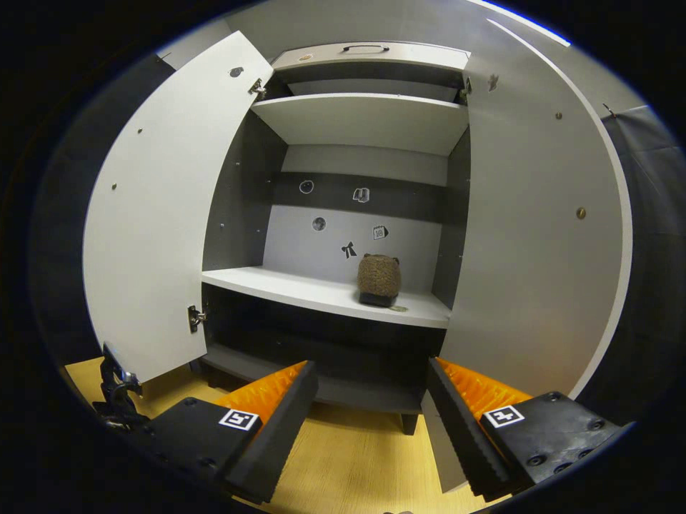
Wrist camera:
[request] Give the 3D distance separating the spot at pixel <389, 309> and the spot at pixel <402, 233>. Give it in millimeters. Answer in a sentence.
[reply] The 3D distance between the spot at pixel <389, 309> and the spot at pixel <402, 233> comes to 303 mm.
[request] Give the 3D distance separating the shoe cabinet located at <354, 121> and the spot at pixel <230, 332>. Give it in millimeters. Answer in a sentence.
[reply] The 3D distance between the shoe cabinet located at <354, 121> and the spot at pixel <230, 332> comes to 671 mm.
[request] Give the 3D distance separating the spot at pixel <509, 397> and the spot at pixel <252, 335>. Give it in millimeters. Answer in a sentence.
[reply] The 3D distance between the spot at pixel <509, 397> and the spot at pixel <252, 335> comes to 591 mm.
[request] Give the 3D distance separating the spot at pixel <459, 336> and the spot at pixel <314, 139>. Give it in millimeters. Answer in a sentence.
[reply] The 3D distance between the spot at pixel <459, 336> and the spot at pixel <314, 139> comes to 665 mm.
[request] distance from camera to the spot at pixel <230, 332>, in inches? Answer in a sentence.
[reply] The estimated depth of the spot at pixel <230, 332> from the camera is 19.8 in.
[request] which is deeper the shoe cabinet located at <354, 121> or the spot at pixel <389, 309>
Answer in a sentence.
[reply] Comparing the spot at pixel <389, 309> and the shoe cabinet located at <354, 121>, the more distant object is the shoe cabinet located at <354, 121>.
